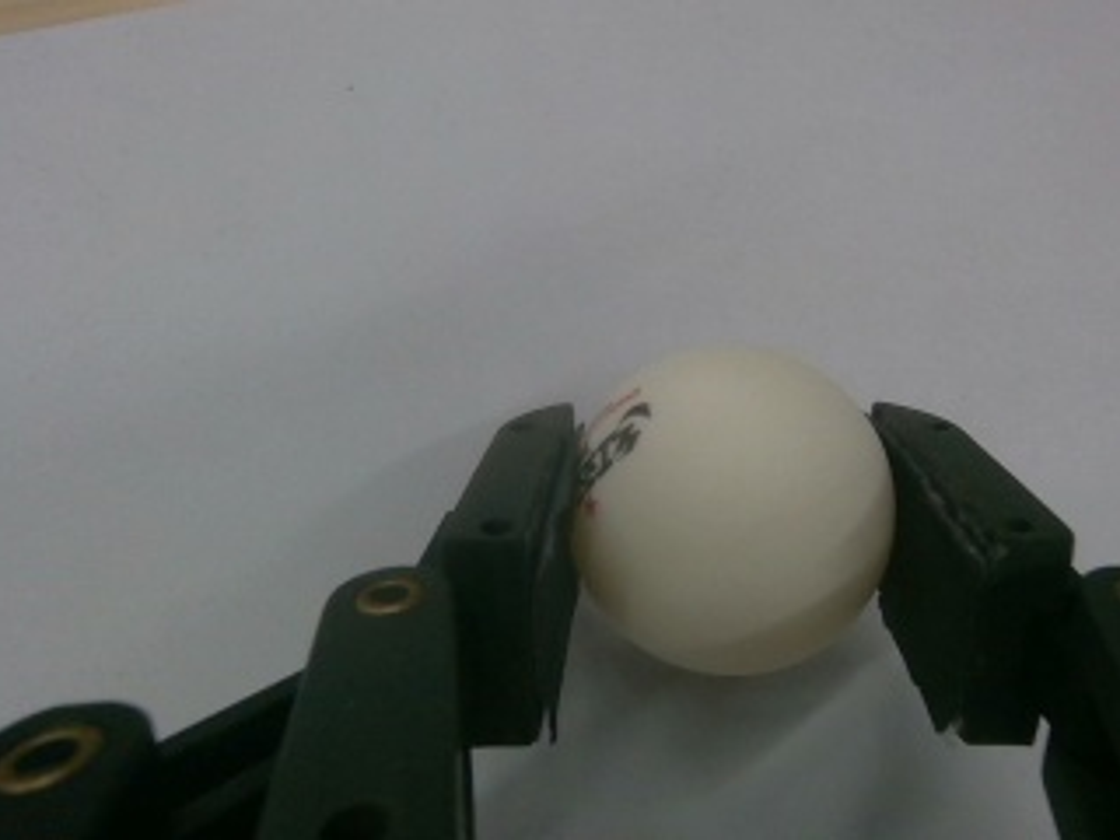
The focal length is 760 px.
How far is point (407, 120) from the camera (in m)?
0.17
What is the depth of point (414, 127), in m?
0.17
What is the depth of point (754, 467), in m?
0.07
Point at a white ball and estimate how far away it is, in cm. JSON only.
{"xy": [736, 488], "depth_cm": 6.9}
